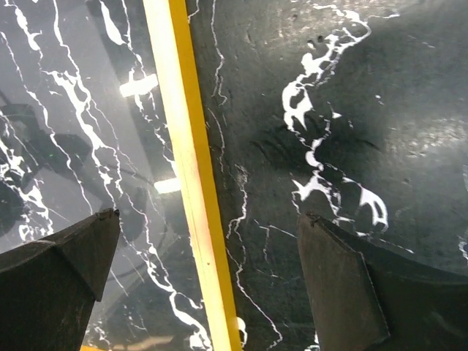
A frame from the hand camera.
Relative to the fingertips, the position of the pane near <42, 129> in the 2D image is higher.
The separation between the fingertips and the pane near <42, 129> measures 180 mm.
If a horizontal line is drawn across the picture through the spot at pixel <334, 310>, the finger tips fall above it.
